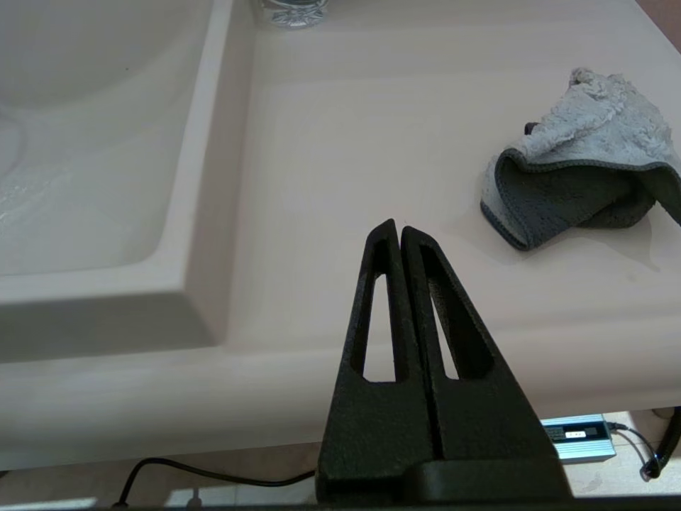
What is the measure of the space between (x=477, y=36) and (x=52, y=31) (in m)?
0.372

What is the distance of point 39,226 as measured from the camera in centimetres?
34.1

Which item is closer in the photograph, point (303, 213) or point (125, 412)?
point (125, 412)

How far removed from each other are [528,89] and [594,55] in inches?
3.13

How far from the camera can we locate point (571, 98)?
0.788 feet

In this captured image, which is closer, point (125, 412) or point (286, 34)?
point (125, 412)

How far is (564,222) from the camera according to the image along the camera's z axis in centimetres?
24.9

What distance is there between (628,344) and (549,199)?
89mm

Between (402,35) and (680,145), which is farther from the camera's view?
(402,35)

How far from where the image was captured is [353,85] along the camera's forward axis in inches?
14.07

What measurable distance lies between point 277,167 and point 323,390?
15.5 cm

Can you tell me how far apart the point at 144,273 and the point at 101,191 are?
18.0 cm

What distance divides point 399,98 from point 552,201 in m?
0.152

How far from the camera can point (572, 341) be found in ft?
0.770

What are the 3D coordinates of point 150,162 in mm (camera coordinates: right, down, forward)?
(-146, -71, 360)

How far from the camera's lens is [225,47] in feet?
1.005

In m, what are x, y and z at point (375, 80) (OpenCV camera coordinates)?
(0.028, -0.138, 0.359)

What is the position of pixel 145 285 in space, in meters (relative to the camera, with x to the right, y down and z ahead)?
(-0.086, 0.013, 0.206)

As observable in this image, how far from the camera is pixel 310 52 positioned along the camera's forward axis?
0.386 m

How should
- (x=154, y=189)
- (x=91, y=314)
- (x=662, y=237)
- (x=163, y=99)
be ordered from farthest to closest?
(x=163, y=99) → (x=154, y=189) → (x=662, y=237) → (x=91, y=314)

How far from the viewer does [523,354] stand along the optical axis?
9.19 inches

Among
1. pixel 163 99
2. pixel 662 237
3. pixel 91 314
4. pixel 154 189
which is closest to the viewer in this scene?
pixel 91 314

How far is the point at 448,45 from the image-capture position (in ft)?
1.246
